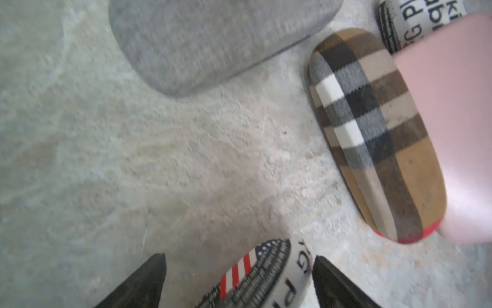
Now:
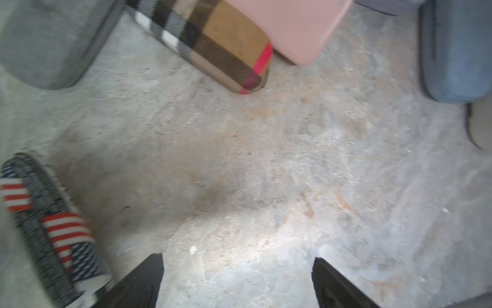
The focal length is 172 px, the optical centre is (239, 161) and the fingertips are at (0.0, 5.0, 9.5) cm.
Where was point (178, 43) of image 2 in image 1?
[360, 146]
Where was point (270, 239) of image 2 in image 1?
out of view
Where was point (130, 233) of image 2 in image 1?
out of view
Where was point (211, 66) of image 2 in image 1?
[382, 197]
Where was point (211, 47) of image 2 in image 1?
[394, 177]
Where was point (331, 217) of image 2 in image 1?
out of view
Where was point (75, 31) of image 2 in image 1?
[252, 47]
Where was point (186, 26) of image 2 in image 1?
[382, 135]
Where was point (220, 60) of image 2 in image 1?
[396, 198]
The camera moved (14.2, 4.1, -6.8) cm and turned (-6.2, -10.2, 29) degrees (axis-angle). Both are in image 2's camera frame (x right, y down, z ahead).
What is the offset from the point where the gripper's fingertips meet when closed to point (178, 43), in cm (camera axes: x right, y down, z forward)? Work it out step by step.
In image 1: (360, 146)
Lens distortion: small
With the camera's turn undone = (360, 146) rotated by (6.2, 10.2, -29) degrees = (384, 47)
Shift in x = 384 - 178 = 206 px
Pixels from centre = 384 - 239 = 145 px
Depth = (focal length * move right - pixels from centre * move ahead) / shift = (172 * 14.2 - 145 * (-6.8)) / 206 = (2442.4 - (-986)) / 206 = 3428.4 / 206 = 16.6 cm
Right of the camera: about -5.9 cm
Down from the camera: about -10.6 cm
From the fingertips = (right, down, depth) - fingertips = (-5.9, -10.6, 16.6) - (0.0, 5.0, 9.5) = (-5.9, -15.6, 7.1) cm
Between the fingers? no
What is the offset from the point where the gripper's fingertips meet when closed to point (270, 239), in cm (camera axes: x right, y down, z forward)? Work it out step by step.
In image 1: out of view, so can't triangulate
Depth by eye: about 19.2 cm
Right of the camera: about 3.5 cm
Down from the camera: about 8.1 cm
From the fingertips = (right, down, depth) - fingertips = (3.5, 8.1, 19.2) - (0.0, 5.0, 9.5) = (3.5, 3.1, 9.7) cm
Between the fingers? no
